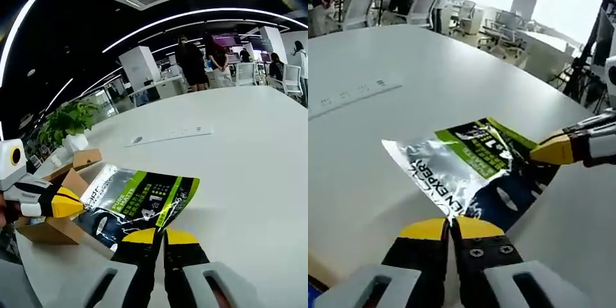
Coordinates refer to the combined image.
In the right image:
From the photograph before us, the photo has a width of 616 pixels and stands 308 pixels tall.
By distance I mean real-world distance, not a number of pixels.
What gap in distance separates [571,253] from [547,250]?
0.041 meters

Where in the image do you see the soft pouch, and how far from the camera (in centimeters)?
(468,170), 16.7 centimeters

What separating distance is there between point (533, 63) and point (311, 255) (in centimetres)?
244.4

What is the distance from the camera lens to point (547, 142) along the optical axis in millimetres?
188

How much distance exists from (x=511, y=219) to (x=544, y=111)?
359mm

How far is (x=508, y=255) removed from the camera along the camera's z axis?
70mm

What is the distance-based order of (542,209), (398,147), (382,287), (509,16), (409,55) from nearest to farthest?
(382,287) → (398,147) → (542,209) → (409,55) → (509,16)

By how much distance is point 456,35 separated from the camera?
386.4 centimetres

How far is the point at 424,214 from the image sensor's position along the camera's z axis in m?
0.202

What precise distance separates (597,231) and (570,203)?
7.1 centimetres

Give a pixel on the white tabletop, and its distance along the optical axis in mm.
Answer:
(336,152), 222 mm

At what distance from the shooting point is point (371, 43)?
528 mm

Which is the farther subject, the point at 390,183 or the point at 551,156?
the point at 390,183

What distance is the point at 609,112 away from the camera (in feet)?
0.600

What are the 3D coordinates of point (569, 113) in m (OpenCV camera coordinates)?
(0.298, -0.104, 0.466)

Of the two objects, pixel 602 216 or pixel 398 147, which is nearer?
pixel 398 147

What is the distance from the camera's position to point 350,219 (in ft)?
0.565

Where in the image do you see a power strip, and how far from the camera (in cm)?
[332, 93], 30.3 cm

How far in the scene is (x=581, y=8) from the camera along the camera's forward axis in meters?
2.825

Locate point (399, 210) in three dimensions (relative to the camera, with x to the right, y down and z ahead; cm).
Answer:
(-6.7, 6.4, 19.7)
